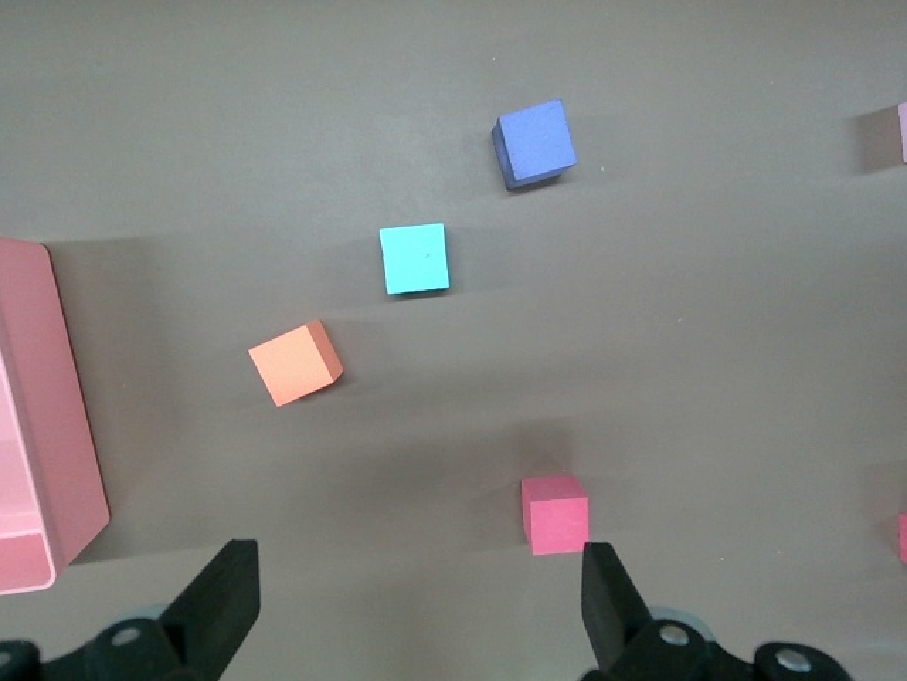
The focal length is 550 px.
**Is it a move to the right to line the TCP up with the red foam cube located at column 556, row 502? Yes or no?**
Yes.

**What is the Euclidean distance from the gripper fingertips to the orange foam cube located at column 298, row 362 (cm)?**
37.5

**Give the distance from the end effector fingertips to the purple-indigo foam cube located at column 533, row 145. Answer in cm.**
41.4

**What is the forward (approach-axis) distance from the jaw tips to the red foam cube located at column 556, row 502 (cm)?**
37.1

